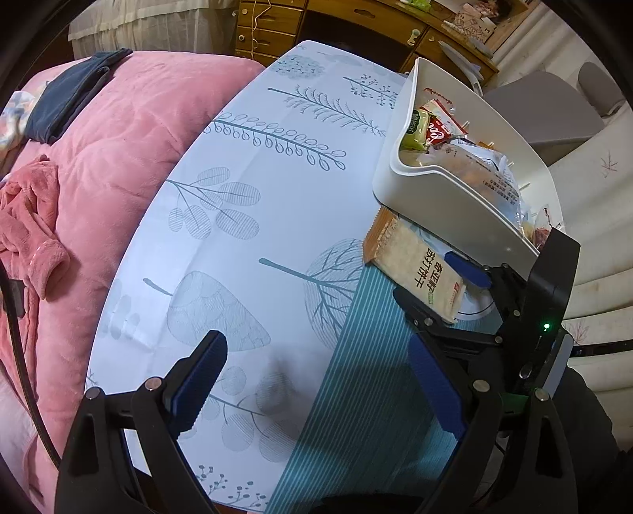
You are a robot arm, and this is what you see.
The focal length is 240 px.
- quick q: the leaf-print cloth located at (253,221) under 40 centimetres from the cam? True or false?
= True
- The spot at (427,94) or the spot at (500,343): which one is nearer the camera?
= spot at (500,343)
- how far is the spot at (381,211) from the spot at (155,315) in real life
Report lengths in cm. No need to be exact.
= 23
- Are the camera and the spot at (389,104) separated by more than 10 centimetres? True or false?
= True
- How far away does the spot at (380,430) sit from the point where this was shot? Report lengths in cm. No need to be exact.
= 19
